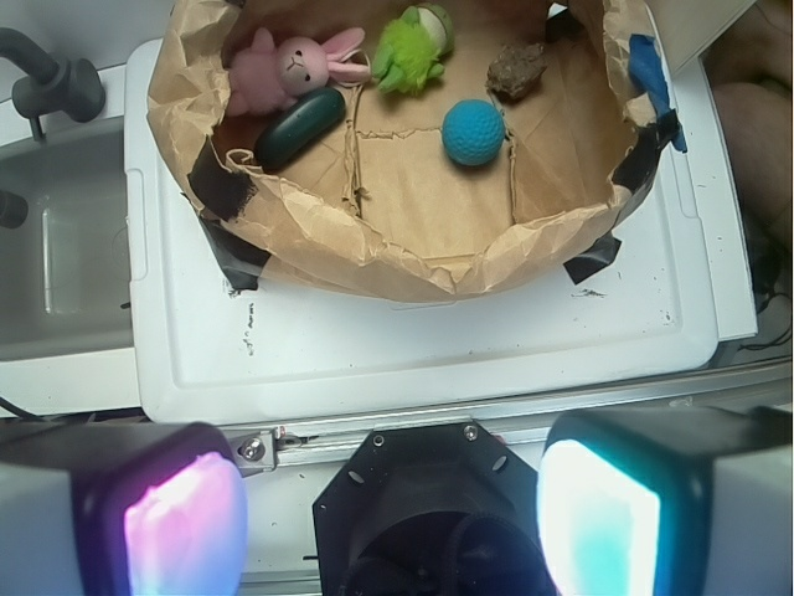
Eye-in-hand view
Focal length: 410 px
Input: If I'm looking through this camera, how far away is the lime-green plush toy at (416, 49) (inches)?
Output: 10.1
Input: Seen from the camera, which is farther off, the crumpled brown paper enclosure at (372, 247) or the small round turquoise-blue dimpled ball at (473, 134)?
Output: small round turquoise-blue dimpled ball
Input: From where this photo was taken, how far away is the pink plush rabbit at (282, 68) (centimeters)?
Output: 25.1
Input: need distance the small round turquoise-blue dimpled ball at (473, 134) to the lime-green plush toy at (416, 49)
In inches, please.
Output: 2.8
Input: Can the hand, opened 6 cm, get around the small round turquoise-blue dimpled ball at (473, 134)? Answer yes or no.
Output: yes
